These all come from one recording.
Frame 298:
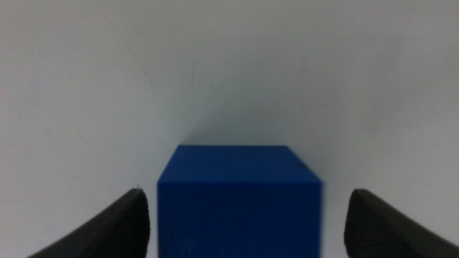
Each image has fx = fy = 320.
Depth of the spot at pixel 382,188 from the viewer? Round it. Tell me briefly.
Roughly 6 inches from the viewpoint.
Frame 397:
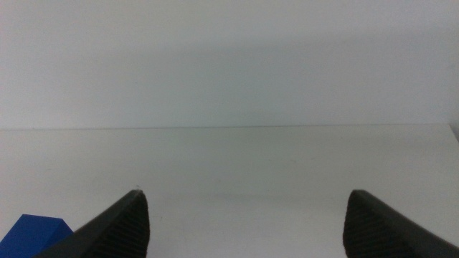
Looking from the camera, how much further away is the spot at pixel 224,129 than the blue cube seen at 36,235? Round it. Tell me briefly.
Estimated 13 inches.
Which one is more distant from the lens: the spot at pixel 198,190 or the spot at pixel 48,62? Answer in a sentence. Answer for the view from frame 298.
It would be the spot at pixel 48,62.
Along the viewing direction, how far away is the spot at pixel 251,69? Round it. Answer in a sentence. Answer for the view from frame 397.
I'd say 22 inches.
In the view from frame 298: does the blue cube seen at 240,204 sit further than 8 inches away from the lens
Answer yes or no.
No.
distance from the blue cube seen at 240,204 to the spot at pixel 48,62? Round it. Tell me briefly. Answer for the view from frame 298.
Best guess: 4 inches.
